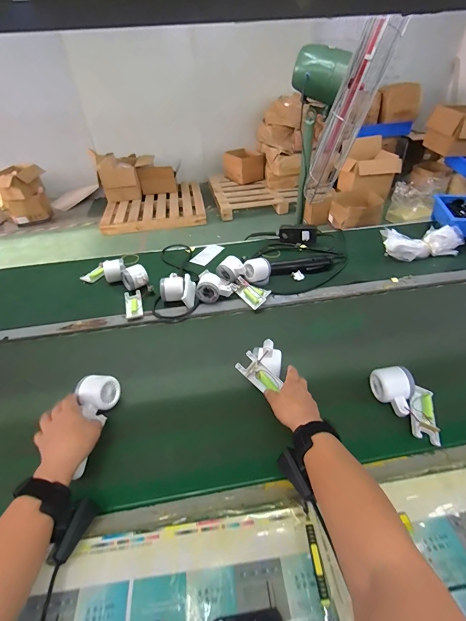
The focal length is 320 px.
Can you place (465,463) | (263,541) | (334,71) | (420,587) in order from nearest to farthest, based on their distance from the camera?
(420,587)
(263,541)
(465,463)
(334,71)

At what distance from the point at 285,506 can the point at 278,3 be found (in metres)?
0.687

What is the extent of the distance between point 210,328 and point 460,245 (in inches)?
30.29

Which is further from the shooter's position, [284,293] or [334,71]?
[334,71]

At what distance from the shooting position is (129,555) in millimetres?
400

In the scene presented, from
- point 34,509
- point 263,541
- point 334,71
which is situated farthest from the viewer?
point 334,71

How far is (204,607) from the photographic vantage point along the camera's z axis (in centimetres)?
36.0

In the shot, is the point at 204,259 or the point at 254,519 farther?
the point at 204,259

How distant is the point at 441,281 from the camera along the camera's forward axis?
836 millimetres

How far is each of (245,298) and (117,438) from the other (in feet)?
1.420

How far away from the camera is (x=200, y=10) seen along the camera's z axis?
423mm

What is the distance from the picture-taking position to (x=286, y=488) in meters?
0.452

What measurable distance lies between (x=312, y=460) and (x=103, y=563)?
293 mm

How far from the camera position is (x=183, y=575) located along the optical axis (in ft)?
1.260

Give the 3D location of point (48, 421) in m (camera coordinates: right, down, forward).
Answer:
(-0.282, 0.170, 0.480)

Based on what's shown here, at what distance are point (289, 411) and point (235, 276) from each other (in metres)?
0.454

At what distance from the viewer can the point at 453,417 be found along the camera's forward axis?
0.548m

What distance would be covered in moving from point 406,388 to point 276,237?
2.071 feet

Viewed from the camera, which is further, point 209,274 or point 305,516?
point 209,274

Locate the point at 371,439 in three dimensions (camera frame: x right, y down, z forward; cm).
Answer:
(22.9, 21.3, 52.0)

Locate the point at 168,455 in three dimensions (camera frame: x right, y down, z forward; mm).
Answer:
(-105, 237, 516)

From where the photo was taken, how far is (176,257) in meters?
0.972

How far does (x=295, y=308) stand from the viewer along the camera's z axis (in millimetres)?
781
